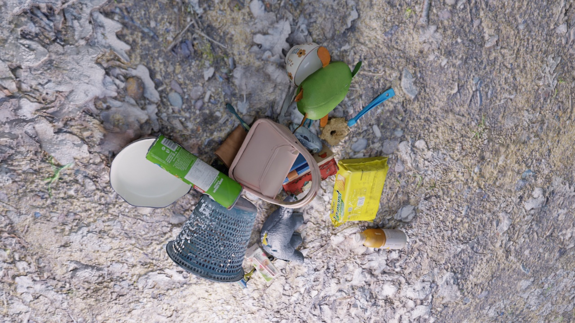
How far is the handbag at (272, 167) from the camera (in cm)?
102.3
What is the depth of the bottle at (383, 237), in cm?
141.8
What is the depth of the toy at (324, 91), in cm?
103.3
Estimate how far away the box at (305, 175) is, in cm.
117.6
